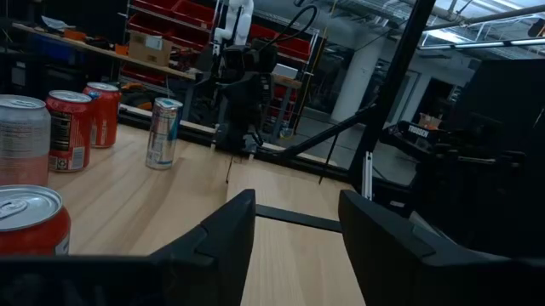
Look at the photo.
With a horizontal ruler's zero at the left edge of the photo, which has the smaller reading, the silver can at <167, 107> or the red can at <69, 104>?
the red can
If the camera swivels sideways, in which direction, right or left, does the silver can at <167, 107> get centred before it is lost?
left
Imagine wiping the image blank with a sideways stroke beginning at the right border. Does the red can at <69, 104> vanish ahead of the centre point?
no
